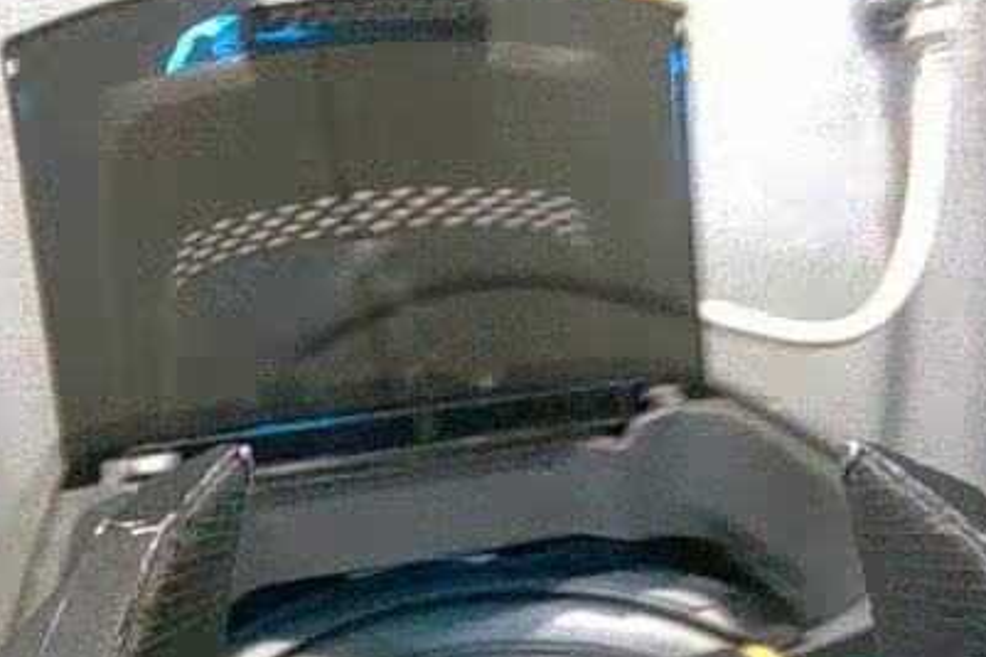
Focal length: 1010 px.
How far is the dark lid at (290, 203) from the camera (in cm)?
61.6
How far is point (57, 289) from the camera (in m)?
0.575
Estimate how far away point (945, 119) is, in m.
0.757
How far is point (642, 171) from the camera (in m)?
0.631
